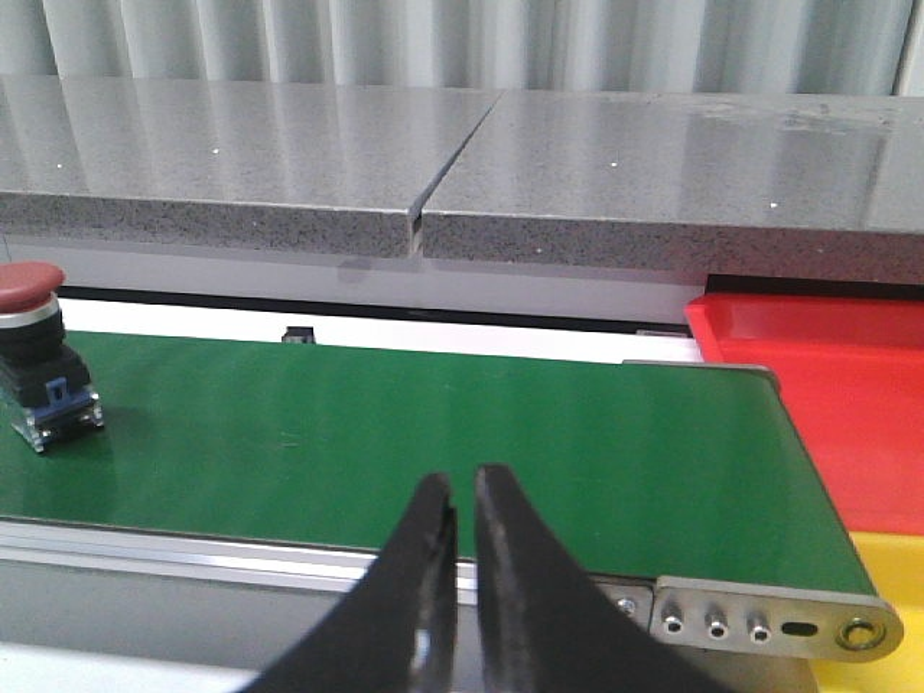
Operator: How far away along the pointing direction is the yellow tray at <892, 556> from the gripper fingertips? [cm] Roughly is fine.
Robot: Approx. 17cm.
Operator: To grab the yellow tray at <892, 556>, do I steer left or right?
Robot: Right, that's it.
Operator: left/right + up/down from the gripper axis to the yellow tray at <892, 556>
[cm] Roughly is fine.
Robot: The gripper should go 19cm right and 13cm down.
